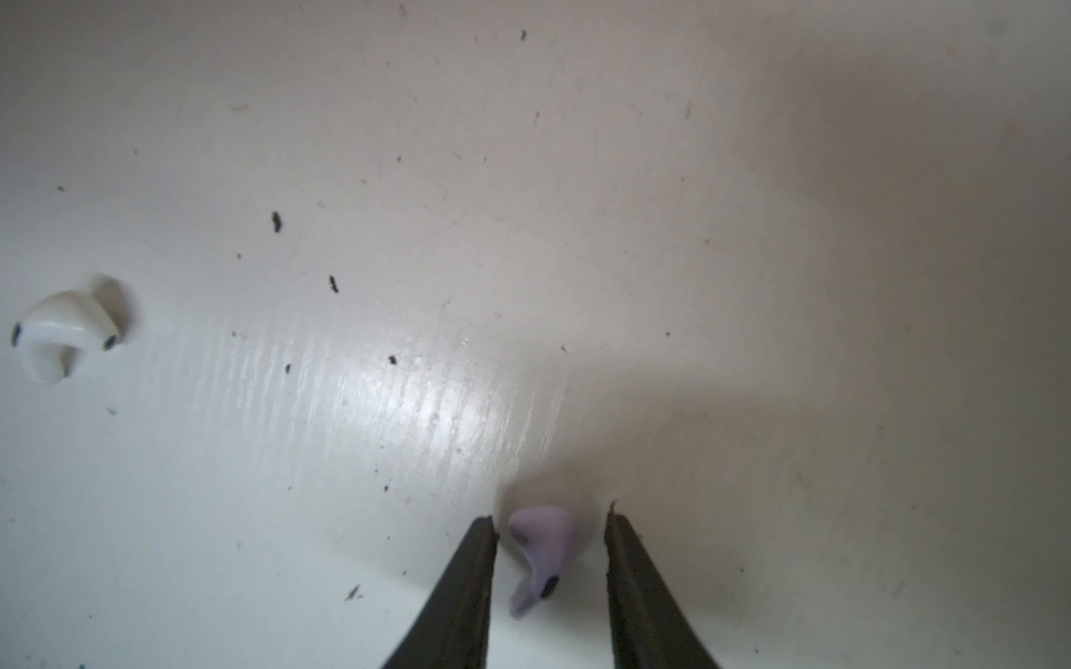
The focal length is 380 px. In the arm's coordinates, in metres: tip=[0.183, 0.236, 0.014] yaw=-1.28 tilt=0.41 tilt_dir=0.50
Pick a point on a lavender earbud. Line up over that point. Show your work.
Lavender earbud: at (541, 526)
Going straight down, the gripper lands at: (544, 538)
Error right in the image ≈ 0.000 m
Error up in the image ≈ 0.005 m
Image right, in the arm's axes = (cos(yaw), sin(yaw)) = (cos(-1.28), sin(-1.28)) = (0.287, -0.958)
Image up, in the arm's axes = (-sin(yaw), cos(yaw)) = (0.958, 0.287)
Move = error right * image right + error up * image up = 0.000 * (0.287, -0.958) + 0.005 * (0.958, 0.287) = (0.005, 0.001) m
Goal = tip + move = (0.183, 0.236) + (0.005, 0.001) = (0.188, 0.237) m
Length of the move = sqrt(0.005^2 + 0.001^2) = 0.005 m
Lined up before moving (within 0.02 m)? 0.005 < 0.02, so yes
